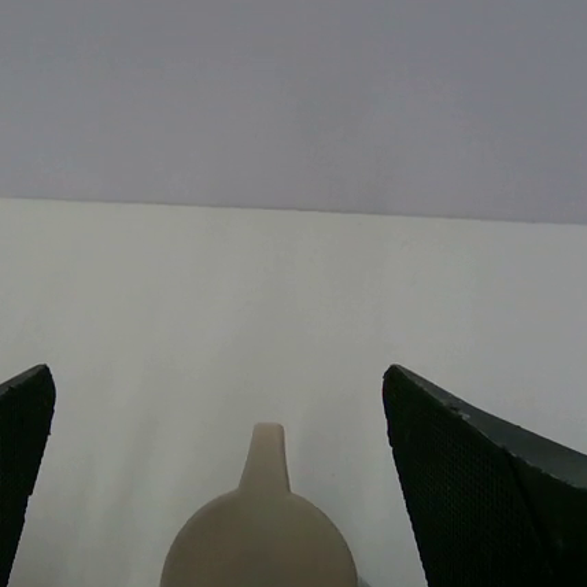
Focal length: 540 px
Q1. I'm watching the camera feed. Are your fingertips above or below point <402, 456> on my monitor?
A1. Above

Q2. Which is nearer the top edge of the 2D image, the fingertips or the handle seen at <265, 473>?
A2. The fingertips

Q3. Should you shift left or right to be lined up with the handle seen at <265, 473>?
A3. Right

